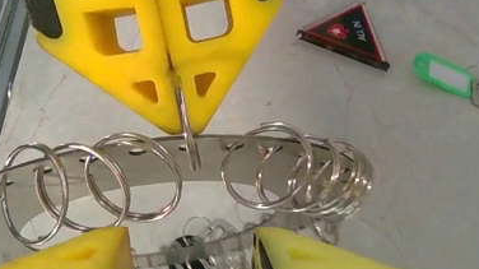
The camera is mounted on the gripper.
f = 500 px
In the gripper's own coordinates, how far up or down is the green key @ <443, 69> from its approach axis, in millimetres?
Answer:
Go 87 millimetres down.
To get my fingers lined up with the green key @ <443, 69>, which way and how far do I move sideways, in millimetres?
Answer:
About 182 millimetres to the right, I think.
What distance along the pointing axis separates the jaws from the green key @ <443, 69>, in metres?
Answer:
0.251 metres or so.
